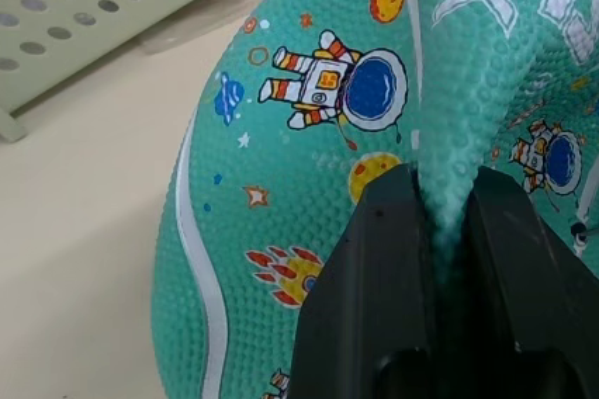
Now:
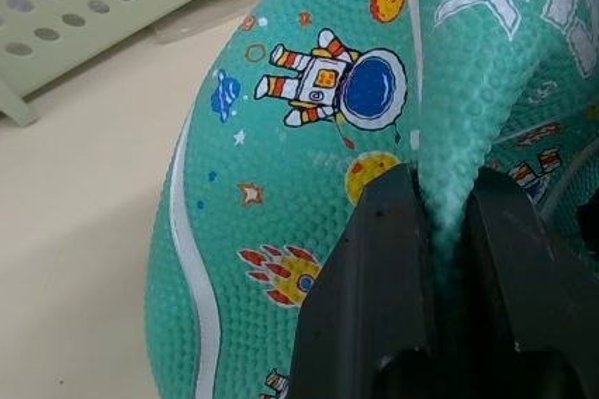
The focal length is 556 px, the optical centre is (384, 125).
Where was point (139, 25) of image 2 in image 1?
[126, 37]
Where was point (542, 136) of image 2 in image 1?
moved
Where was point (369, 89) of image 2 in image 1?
moved
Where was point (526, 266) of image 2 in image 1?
on the gripper
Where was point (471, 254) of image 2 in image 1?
on the gripper
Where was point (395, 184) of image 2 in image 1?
on the gripper
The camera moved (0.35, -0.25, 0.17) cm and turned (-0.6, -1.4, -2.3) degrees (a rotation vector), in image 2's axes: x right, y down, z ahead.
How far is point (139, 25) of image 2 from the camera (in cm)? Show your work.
In image 1: (126, 37)
Lens distortion: small
With the camera's turn undone = (126, 37) rotated by (0.6, 1.4, 2.3) degrees = (146, 22)
Shift in x = 146 − 139 = 7 px, too small to triangulate
Estimated depth ≈ 37.4 cm
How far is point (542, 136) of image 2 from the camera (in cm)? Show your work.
In image 1: it moved, so can't triangulate
Estimated depth ≈ 12.5 cm
